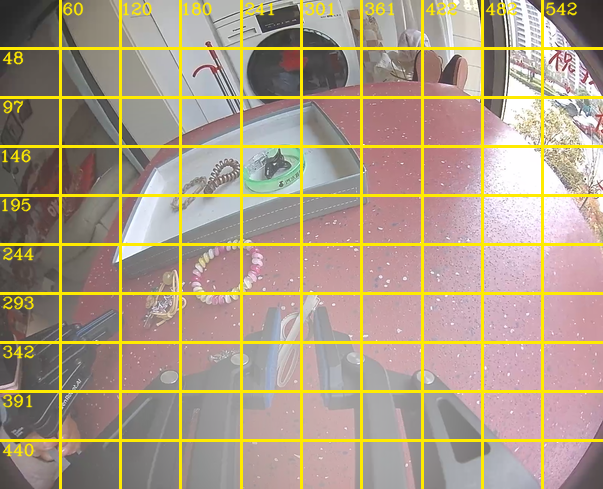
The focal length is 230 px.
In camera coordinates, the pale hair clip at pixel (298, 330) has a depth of 12.5 centimeters.
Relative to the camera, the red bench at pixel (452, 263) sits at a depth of 14.9 centimeters.
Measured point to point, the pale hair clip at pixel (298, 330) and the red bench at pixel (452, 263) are 12.8 centimeters apart.
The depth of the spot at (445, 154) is 21.3 centimeters.
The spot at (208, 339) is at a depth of 17.1 centimeters.
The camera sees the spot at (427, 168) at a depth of 20.8 centimeters.
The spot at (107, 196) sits 77.5 centimeters from the camera.
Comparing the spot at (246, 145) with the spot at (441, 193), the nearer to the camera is the spot at (441, 193).
